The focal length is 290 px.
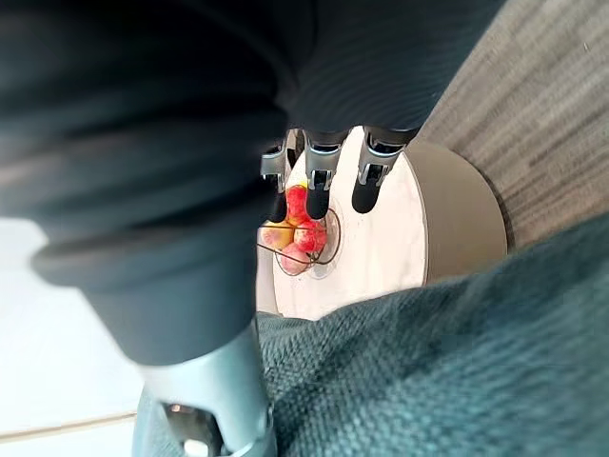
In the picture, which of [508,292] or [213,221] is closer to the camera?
[213,221]

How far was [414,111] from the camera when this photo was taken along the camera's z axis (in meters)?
0.089

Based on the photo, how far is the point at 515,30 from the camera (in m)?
0.592

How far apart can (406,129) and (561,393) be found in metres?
0.085

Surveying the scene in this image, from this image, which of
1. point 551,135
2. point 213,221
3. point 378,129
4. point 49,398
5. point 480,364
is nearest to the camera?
point 213,221

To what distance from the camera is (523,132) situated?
0.572 metres

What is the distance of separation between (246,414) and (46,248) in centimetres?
5.7

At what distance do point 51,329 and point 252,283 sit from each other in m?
0.894

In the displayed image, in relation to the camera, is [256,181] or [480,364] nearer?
[256,181]

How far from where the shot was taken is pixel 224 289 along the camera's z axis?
60 millimetres

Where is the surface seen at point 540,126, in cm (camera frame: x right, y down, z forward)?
(45.9, -21.6, 54.7)

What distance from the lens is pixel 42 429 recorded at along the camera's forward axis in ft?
2.025

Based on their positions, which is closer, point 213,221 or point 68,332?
point 213,221

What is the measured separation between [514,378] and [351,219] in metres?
0.552

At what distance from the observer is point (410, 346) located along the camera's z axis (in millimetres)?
103

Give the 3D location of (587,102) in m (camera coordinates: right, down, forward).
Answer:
(0.490, -0.233, 0.481)

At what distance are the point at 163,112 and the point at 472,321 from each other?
102mm

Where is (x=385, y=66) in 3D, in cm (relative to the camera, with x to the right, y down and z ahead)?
(2.0, -4.0, 6.7)

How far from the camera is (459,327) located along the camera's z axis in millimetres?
96

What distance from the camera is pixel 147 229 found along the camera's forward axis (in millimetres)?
50

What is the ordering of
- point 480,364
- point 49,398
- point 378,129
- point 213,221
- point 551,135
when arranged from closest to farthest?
point 213,221, point 480,364, point 378,129, point 551,135, point 49,398

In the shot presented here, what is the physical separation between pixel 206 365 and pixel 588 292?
0.099 m

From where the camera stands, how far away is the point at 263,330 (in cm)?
17.7
